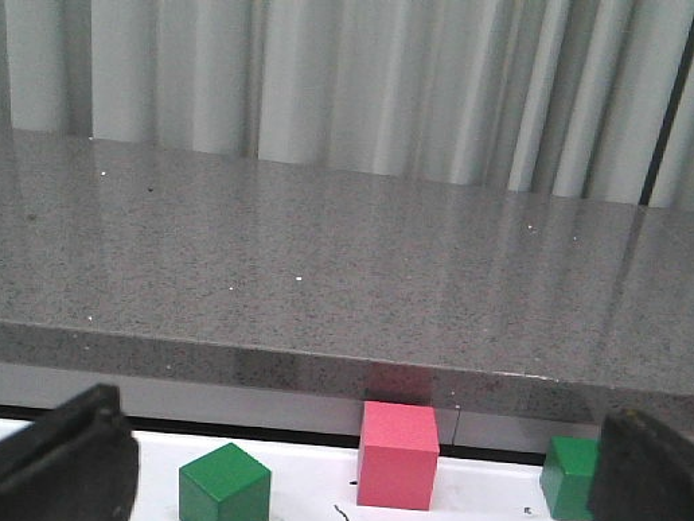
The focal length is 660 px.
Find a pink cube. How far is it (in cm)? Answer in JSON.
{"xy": [398, 451], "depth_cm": 50.6}
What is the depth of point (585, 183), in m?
1.188
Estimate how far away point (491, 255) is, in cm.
82.4
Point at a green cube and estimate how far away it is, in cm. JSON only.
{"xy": [225, 488], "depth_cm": 46.1}
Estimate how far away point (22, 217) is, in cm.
74.6
